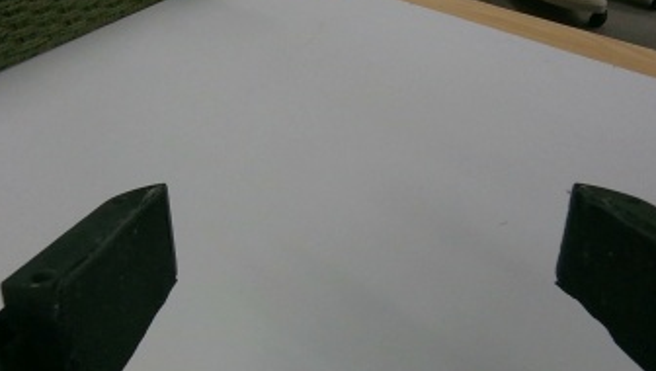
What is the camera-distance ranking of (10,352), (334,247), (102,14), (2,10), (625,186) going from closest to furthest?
(10,352) → (334,247) → (625,186) → (2,10) → (102,14)

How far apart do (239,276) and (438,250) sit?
109 mm

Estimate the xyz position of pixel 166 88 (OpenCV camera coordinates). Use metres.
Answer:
(-0.131, -0.079, 0.342)

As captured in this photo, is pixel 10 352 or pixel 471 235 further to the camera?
pixel 471 235

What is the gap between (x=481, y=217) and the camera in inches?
9.90

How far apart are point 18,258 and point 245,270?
0.127 metres

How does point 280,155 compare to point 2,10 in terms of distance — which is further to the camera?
point 2,10

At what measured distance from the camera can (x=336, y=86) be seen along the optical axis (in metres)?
0.342

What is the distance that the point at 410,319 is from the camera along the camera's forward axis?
21.0 centimetres

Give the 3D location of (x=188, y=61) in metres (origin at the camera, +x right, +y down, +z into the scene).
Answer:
(-0.123, -0.109, 0.370)

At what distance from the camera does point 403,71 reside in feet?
1.167

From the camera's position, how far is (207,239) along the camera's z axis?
0.798ft

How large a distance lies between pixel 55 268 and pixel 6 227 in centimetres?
24.0

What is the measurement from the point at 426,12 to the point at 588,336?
0.336m

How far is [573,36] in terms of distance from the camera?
433 millimetres

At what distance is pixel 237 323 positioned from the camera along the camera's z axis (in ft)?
0.687

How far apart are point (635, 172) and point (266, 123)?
0.251 meters

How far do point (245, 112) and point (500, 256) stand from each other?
20.3cm

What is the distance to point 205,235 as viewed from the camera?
9.66 inches

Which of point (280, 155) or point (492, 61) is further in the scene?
point (492, 61)

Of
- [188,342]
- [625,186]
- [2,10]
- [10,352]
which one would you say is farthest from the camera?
[2,10]

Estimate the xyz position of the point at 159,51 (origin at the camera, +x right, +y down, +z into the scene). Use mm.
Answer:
(-154, -122, 382)

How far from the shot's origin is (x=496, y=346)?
20.0 cm
